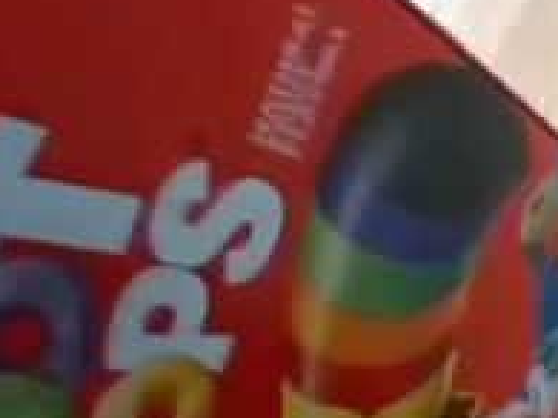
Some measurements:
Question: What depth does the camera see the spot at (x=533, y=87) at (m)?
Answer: 0.159 m

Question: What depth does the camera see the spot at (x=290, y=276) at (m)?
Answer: 0.079 m

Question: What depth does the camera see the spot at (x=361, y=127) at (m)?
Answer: 0.079 m

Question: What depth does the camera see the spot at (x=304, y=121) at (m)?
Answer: 0.075 m

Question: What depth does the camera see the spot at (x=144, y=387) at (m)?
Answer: 0.072 m

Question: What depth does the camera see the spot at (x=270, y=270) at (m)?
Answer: 0.077 m

